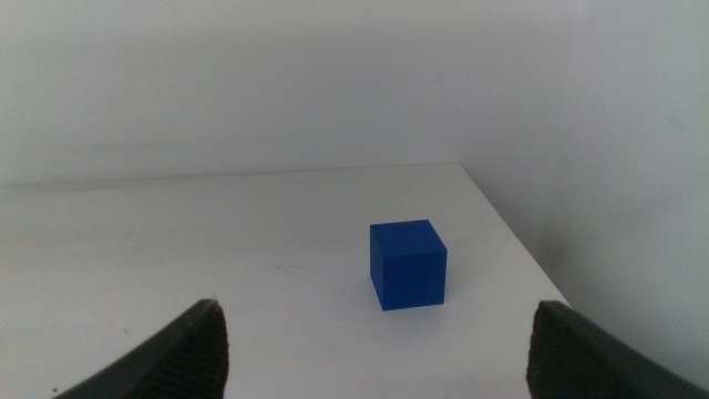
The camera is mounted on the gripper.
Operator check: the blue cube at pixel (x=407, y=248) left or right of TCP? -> right
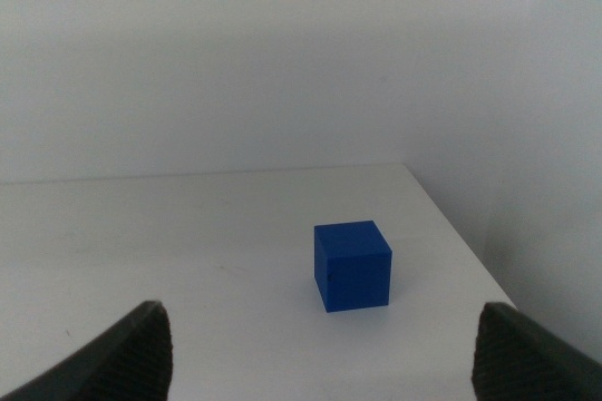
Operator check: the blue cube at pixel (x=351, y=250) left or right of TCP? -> right
